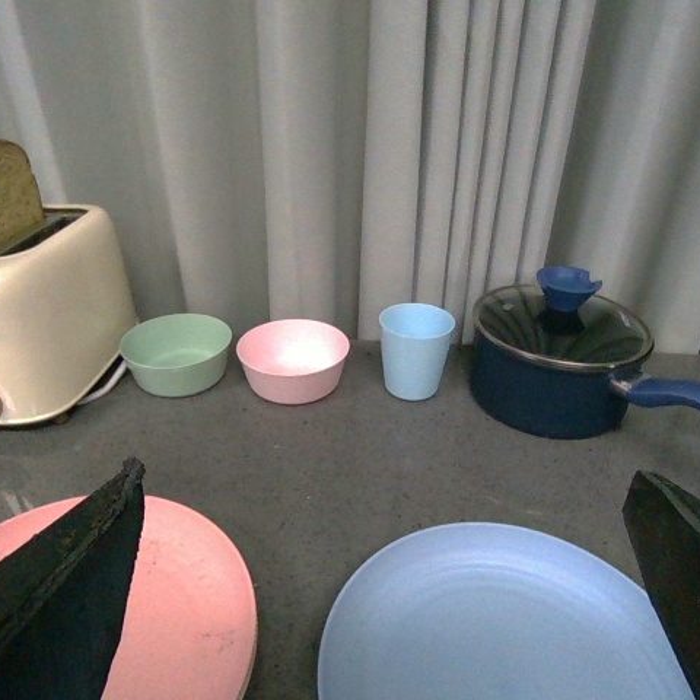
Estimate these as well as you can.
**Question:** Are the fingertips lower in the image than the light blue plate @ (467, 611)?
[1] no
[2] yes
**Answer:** [1] no

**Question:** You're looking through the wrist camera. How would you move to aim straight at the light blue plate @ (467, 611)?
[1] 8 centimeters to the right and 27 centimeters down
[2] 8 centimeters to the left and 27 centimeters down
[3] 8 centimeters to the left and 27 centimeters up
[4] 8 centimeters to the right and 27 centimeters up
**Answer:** [1] 8 centimeters to the right and 27 centimeters down

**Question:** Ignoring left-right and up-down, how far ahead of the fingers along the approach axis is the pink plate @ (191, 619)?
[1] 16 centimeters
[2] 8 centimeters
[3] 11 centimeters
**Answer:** [1] 16 centimeters

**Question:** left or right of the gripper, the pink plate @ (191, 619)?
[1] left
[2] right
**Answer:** [1] left

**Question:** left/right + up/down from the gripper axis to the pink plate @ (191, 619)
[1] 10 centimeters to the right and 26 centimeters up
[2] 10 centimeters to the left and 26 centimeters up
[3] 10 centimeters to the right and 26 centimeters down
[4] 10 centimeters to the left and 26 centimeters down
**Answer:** [4] 10 centimeters to the left and 26 centimeters down

